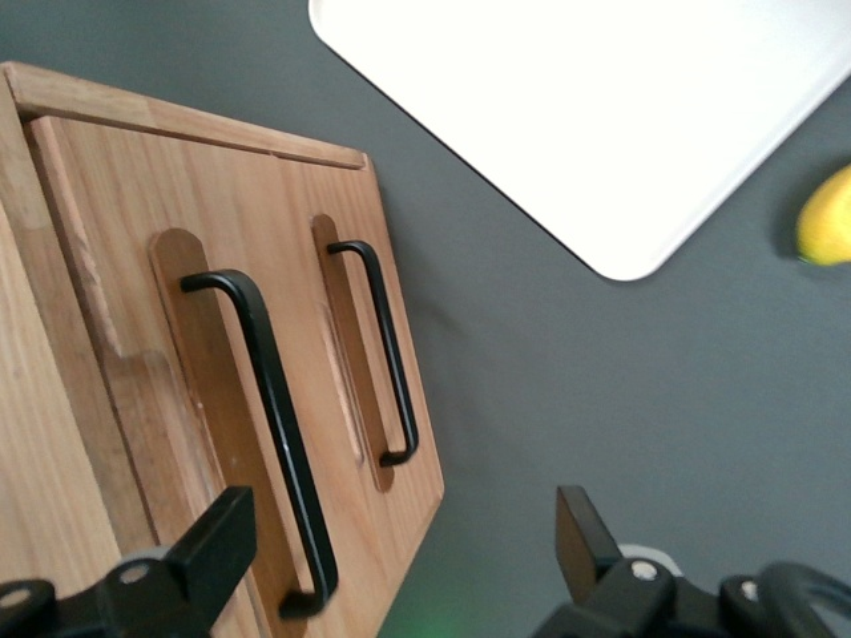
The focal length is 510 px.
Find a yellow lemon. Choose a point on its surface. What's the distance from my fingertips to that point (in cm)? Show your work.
Where the fingertips would meet: at (399, 495), depth ≈ 15.5 cm
Yellow lemon: at (826, 213), depth ≈ 35.0 cm
Ahead = object depth − fingertip depth = 35.0 − 15.5 = 19.5 cm
Right of the fingertips ≈ 28.2 cm
Down from the fingertips ≈ -12.7 cm
Distance = √(ahead² + right² + down²) = √(19.5² + 28.2² + (-12.7)²) = 36.6 cm
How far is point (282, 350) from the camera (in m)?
0.292
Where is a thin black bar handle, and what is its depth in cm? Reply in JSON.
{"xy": [299, 604], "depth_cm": 24.1}
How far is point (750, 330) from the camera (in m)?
0.412
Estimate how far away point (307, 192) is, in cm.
35.2
